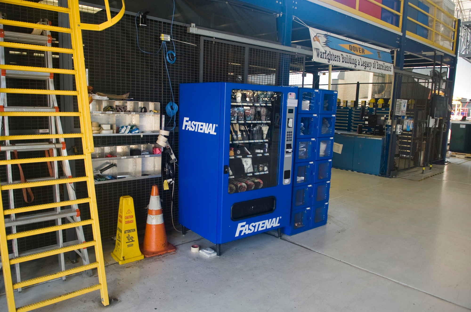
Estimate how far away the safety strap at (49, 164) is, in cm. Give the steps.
Endpoints: (49, 148), (51, 176)
Actual size ≈ 28.1 cm
Size in the image = sqrt((51 - 49)^2 + (176 - 148)^2) = 28 px
Focal length ≈ 330 px
Distance = focal length * actual size / size in the image = 330 * 28.1 / 28 = 331.2 cm
